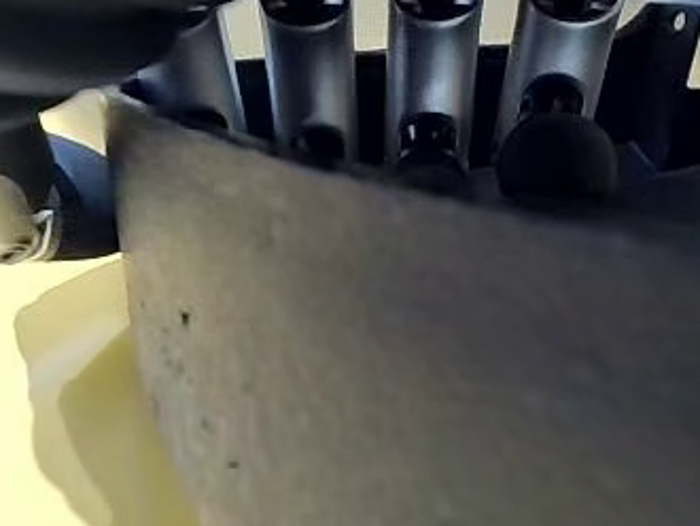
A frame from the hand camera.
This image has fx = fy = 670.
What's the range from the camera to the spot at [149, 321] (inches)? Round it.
Approx. 5 in.
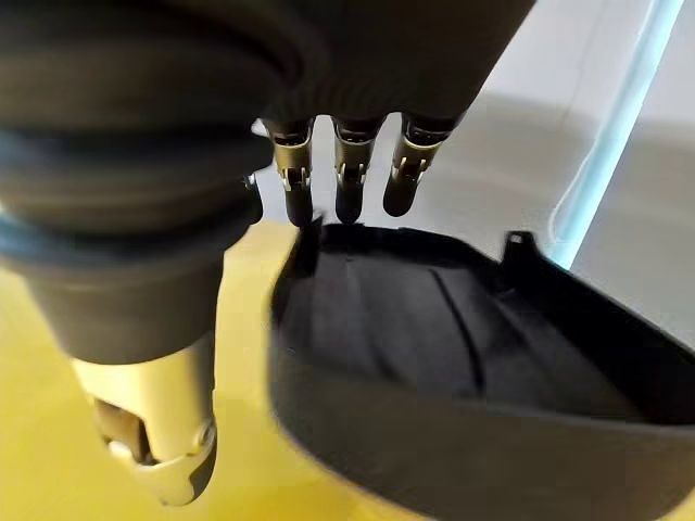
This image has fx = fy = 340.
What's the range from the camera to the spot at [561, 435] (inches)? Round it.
Approx. 3 in.
